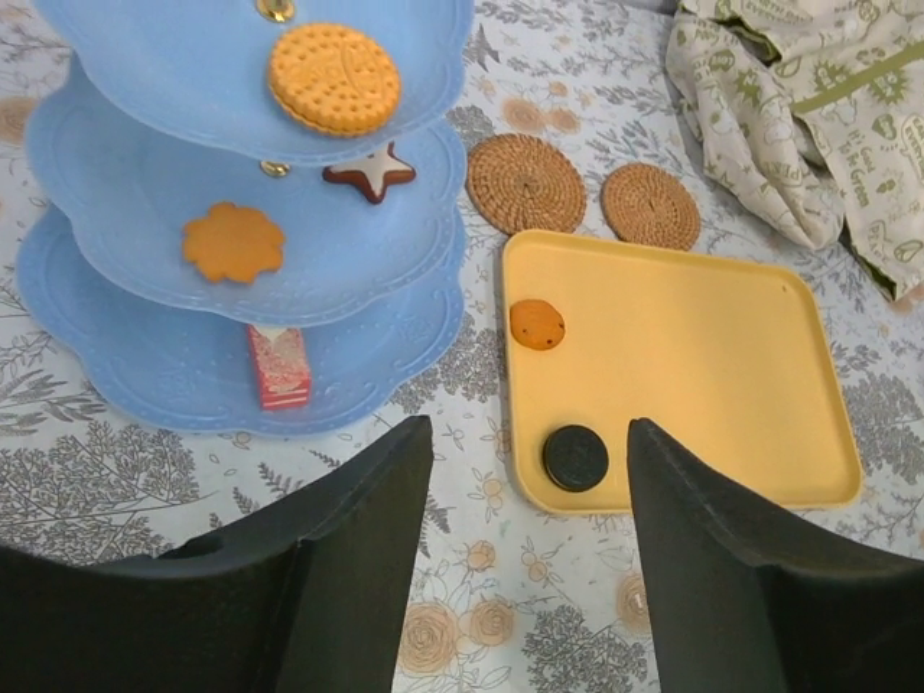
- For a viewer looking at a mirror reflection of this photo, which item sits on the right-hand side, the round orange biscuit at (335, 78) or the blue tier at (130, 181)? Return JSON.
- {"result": "the blue tier"}
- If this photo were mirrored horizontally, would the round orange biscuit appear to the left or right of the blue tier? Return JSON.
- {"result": "left"}
